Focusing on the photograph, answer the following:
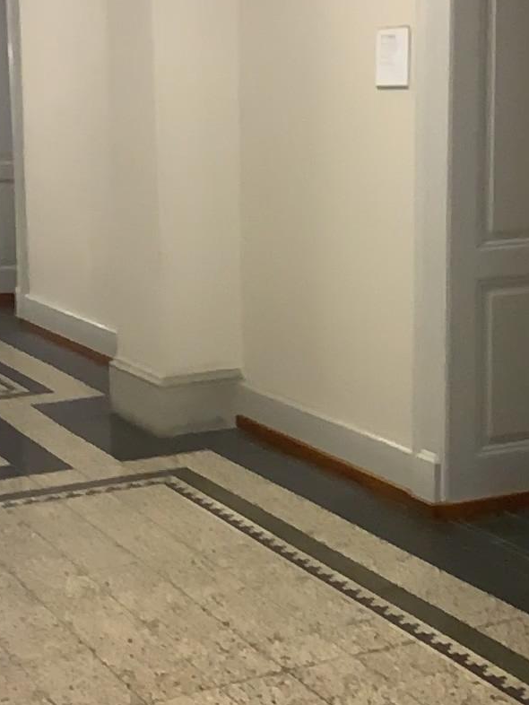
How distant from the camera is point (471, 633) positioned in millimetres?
4034

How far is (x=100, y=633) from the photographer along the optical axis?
13.3 feet

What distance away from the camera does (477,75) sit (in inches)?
185

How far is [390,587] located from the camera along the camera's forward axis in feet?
14.5

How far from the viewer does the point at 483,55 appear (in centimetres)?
473
